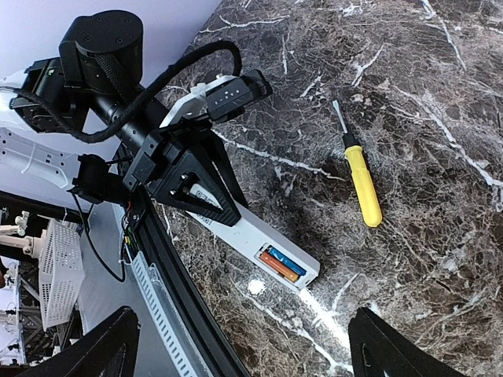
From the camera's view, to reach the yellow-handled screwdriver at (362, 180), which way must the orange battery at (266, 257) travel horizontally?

right

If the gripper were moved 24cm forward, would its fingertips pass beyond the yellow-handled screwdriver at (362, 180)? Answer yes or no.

yes

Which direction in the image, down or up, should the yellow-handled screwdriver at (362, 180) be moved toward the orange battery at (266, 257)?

down

